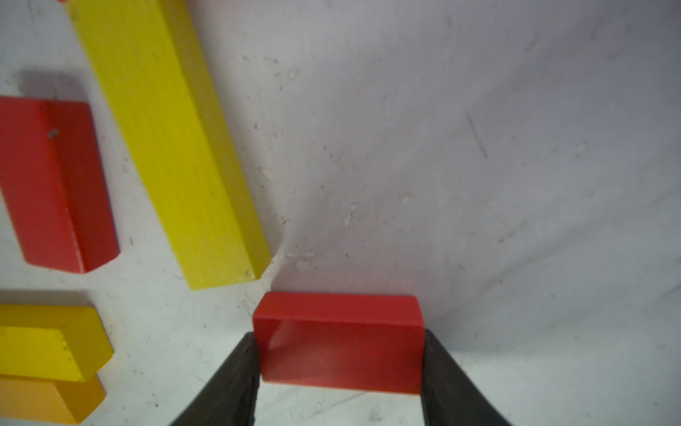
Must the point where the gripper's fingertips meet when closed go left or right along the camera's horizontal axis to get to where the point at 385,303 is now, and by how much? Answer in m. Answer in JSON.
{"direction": "right", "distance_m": 0.018}

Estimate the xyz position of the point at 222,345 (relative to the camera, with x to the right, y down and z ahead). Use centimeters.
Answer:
(-5.5, 6.1, 11.5)

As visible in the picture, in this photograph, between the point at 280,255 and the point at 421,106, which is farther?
the point at 280,255

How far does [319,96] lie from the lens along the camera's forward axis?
7.8 centimetres

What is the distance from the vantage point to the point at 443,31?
0.225 ft

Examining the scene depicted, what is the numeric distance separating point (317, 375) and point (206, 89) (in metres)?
0.101

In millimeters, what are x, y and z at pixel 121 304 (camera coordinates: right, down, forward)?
(-105, 44, 116)

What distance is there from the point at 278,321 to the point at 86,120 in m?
0.099

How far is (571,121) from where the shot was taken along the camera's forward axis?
71mm

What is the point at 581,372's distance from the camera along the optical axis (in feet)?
0.307

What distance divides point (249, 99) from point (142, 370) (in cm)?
14.5

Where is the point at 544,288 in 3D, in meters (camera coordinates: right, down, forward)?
(0.075, 0.027, 0.086)

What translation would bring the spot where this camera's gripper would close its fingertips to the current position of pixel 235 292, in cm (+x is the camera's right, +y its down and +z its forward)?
(-4.5, -1.6, 1.0)

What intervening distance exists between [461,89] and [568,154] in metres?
0.038

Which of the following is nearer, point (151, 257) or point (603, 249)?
point (603, 249)

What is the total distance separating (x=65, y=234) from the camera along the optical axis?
8.9 cm

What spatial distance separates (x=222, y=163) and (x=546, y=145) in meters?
0.101

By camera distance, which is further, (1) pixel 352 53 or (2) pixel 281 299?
(2) pixel 281 299

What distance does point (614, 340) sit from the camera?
0.088 meters

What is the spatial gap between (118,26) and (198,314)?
10.4 centimetres

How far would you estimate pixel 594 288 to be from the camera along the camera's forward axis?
0.274 feet

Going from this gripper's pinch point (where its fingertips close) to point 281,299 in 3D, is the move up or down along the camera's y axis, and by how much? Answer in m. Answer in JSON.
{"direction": "up", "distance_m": 0.017}

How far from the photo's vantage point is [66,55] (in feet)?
0.278

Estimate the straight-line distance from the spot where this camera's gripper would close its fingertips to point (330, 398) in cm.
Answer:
4.1

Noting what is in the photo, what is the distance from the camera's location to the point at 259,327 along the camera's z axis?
88mm
